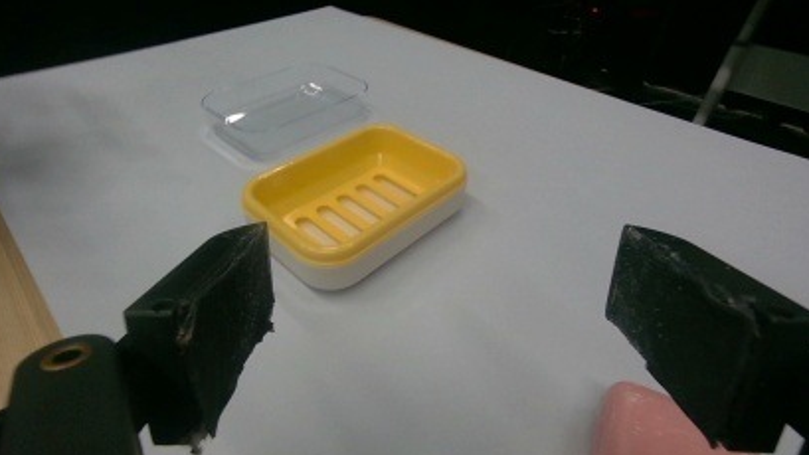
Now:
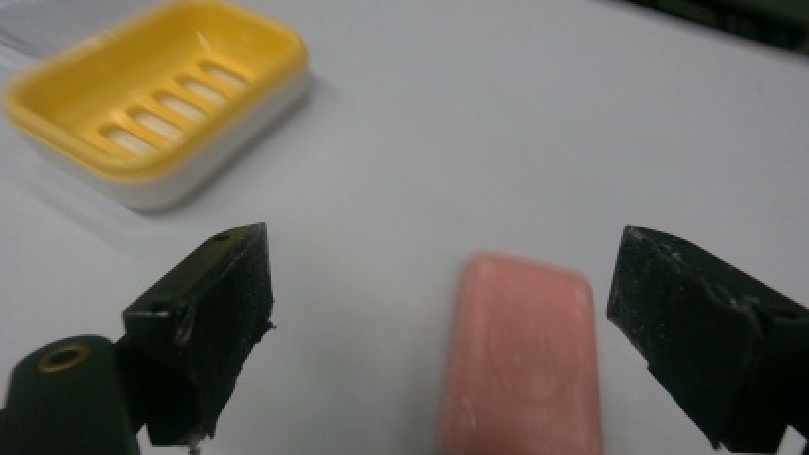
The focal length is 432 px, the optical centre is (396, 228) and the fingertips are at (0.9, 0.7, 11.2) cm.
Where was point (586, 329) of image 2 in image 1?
out of view
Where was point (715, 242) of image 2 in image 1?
out of view
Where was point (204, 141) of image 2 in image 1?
[376, 240]
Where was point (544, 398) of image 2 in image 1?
out of view
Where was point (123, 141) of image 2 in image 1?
[311, 231]
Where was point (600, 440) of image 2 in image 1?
out of view
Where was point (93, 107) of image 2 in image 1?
[296, 203]
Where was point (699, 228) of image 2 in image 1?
out of view
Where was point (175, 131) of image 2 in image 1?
[352, 229]
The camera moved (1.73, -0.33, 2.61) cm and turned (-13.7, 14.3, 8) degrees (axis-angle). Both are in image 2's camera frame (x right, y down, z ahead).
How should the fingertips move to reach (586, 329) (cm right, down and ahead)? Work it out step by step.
Same point in image 1: out of view, so can't triangulate
Estimated depth ~ 16.1 cm
Right of the camera = (x - centre x) * depth / focal length = (586 - 396) * 16.1 / 432 = 7.1 cm
Down from the camera = (y - centre y) * depth / focal length = (329 - 228) * 16.1 / 432 = 3.8 cm
From the fingertips = (right, down, depth) - fingertips = (7.1, 3.8, 16.1) - (0.9, 0.7, 11.2) = (6.2, 3.1, 4.9) cm
If I closed now, would that point be between the fingertips? no
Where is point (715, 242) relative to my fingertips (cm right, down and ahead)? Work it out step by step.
Same point in image 1: out of view, so can't triangulate
Estimated depth ~ 23.2 cm
Right of the camera ~ 17.3 cm
Down from the camera ~ 0.7 cm
From the fingertips = (right, down, depth) - fingertips = (17.3, 0.7, 23.2) - (0.9, 0.7, 11.2) = (16.4, 0.0, 12.0) cm
If I closed now, would that point be between the fingertips? no
